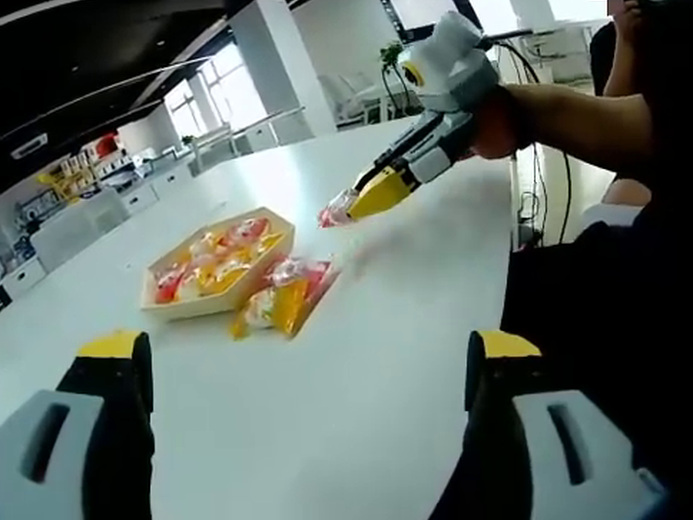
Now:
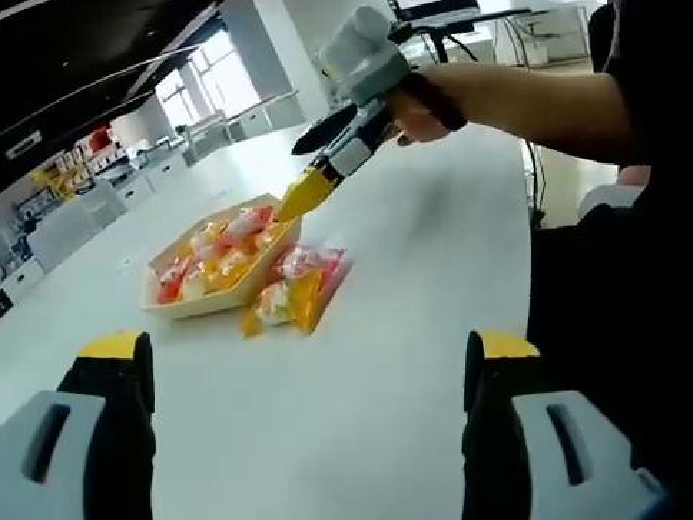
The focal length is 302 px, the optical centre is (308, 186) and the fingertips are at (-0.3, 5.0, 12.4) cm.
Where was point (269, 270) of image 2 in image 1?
[260, 278]
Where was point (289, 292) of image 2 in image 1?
[276, 299]
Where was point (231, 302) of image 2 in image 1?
[222, 306]
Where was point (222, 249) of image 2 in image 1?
[219, 257]
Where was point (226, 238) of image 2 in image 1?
[224, 247]
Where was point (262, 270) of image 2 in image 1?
[253, 277]
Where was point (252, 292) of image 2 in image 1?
[242, 298]
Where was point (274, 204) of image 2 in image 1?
[269, 216]
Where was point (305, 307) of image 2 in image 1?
[290, 312]
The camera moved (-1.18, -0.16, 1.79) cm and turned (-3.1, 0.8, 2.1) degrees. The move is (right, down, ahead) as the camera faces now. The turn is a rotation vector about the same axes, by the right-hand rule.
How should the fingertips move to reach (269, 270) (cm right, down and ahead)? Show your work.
In image 1: (260, 278)
Lens distortion: small
Without the rotation = (260, 278) rotated by (3.1, -0.8, -2.1) degrees = (259, 262)
Disparity in x = 259 − 269 = -10 px
Pixels from centre = 259 − 308 = -49 px
Depth = (focal length × move right − pixels from centre × move ahead) ÷ disparity = (302 × (-1.18) − (-49) × 1.79) ÷ (-10) = (-356.36 − (-87.71)) ÷ (-10) = -268.65 ÷ (-10) = 26.9 cm
Right of the camera ≈ -3.6 cm
Down from the camera ≈ 7.6 cm
From the fingertips = (right, down, depth) − fingertips = (-3.6, 7.6, 26.9) − (-0.3, 5.0, 12.4) = (-3.3, 2.6, 14.5) cm
Between the fingers? no
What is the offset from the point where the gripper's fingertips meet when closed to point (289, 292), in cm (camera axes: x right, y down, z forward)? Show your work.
In image 1: (276, 299)
Lens distortion: too large to triangulate
Depth by eye ≈ 22.0 cm
Right of the camera ≈ -1.4 cm
Down from the camera ≈ 8.1 cm
From the fingertips = (right, down, depth) − fingertips = (-1.4, 8.1, 22.0) − (-0.3, 5.0, 12.4) = (-1.1, 3.1, 9.6) cm
Between the fingers? no
